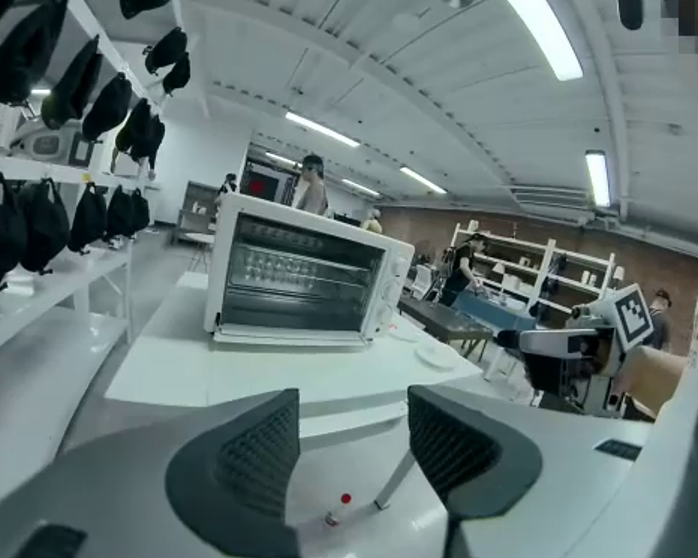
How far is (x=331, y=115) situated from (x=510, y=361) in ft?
14.556

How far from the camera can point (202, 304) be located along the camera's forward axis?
0.509m

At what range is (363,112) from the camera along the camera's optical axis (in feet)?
9.596

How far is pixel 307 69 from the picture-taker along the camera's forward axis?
7.062 ft

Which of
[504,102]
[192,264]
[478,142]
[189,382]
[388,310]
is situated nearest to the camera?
[189,382]

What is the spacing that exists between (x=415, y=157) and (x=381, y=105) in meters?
1.572

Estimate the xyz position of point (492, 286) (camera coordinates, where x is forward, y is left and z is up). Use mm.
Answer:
(3726, -2612, -140)

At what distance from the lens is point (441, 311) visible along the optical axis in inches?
69.37

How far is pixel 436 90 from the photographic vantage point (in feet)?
6.508

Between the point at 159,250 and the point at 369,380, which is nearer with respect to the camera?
the point at 369,380

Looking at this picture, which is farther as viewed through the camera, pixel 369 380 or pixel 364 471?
pixel 364 471

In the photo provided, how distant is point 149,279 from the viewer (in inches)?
86.13

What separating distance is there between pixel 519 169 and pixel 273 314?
4.167 m

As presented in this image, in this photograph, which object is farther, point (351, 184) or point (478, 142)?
point (351, 184)

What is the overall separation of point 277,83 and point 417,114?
201.8 centimetres

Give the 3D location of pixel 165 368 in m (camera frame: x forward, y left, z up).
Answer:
(0.274, 0.275, -0.135)

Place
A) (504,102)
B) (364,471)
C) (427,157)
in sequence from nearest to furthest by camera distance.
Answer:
(364,471)
(504,102)
(427,157)

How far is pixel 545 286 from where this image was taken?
2.939 meters

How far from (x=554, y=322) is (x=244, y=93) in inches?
243.44

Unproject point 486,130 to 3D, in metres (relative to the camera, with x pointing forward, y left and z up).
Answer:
(2.357, -1.775, 1.936)

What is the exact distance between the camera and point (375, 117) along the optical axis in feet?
9.743

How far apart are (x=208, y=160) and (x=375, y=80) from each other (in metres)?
3.597

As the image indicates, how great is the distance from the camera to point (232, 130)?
3.793m
